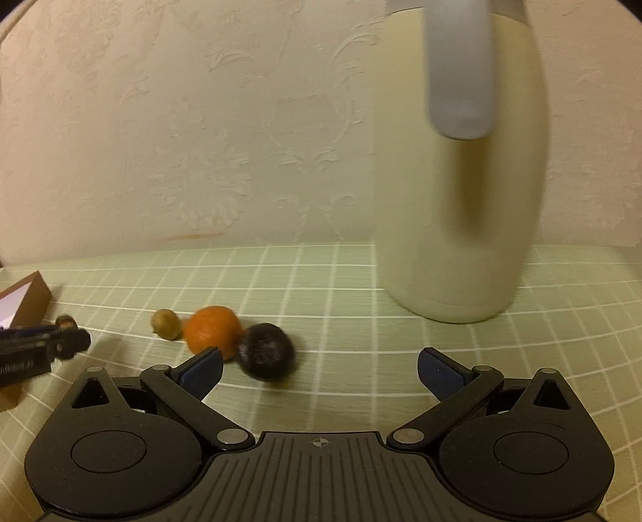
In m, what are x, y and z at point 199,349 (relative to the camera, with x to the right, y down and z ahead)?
(-0.083, 0.052, 0.201)

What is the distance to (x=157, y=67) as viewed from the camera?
238 millimetres

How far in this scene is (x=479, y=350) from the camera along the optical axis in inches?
7.57

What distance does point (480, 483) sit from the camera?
3.9 cm

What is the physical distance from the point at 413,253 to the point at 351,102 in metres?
0.17

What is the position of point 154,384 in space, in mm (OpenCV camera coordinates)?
(-48, 32, 77)

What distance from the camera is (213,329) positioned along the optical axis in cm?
19.9

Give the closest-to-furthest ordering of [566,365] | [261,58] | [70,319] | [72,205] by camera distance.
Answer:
[566,365]
[70,319]
[261,58]
[72,205]

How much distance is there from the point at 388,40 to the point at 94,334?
0.36 metres

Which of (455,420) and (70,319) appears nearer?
(455,420)

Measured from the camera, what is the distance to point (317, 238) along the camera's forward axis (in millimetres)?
348

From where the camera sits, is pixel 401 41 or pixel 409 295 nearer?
pixel 401 41

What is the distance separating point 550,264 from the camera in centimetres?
25.0

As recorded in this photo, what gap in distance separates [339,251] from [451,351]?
15.7 centimetres

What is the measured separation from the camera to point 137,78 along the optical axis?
0.24m

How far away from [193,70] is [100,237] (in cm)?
30.8

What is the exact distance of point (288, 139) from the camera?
0.28 m
